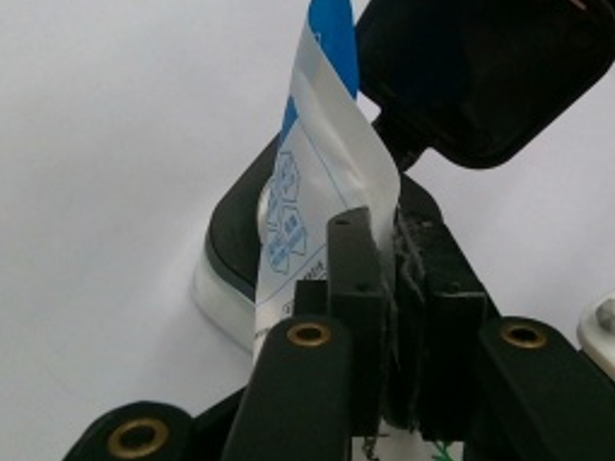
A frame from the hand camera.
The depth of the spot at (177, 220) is 10.1in.
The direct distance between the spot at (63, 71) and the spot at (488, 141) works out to 8.2in.
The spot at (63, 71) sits 10.5in from the camera.
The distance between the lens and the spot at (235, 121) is 11.2in.
